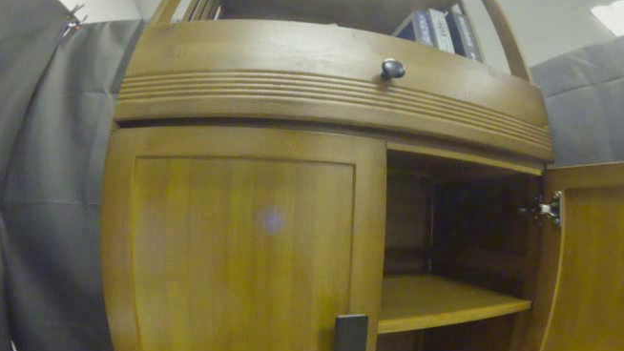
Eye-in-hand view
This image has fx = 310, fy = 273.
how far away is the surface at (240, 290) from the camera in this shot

24.9 cm

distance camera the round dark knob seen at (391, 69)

29.7 cm

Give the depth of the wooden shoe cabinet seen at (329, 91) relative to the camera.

29.1 cm

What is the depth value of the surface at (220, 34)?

28.3 cm

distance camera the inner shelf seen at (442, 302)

35.1 cm

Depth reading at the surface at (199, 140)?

26.1 cm

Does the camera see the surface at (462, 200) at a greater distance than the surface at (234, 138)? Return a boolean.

true

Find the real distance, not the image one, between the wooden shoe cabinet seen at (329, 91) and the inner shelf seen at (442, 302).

33.2 cm

